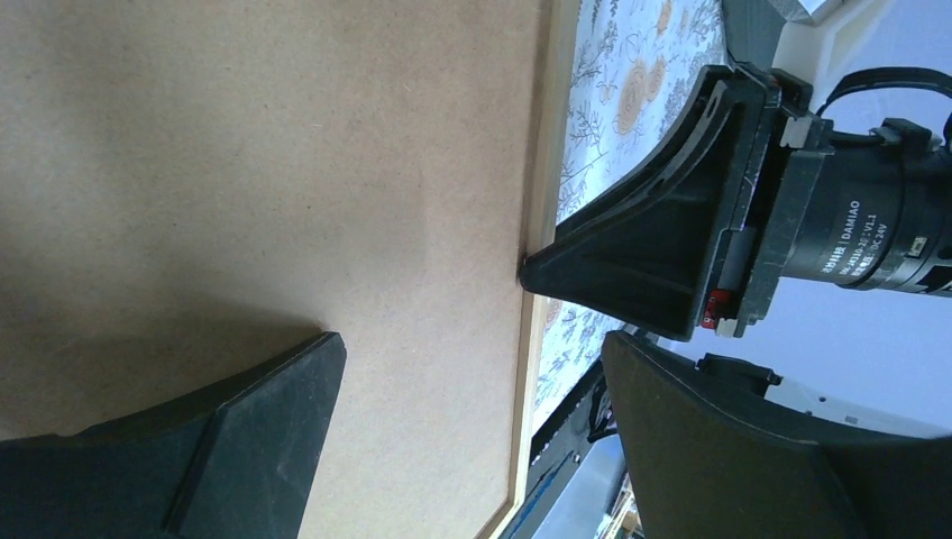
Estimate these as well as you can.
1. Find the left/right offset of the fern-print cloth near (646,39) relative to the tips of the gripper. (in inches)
4.1 right
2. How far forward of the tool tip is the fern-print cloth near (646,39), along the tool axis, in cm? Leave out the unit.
21.4
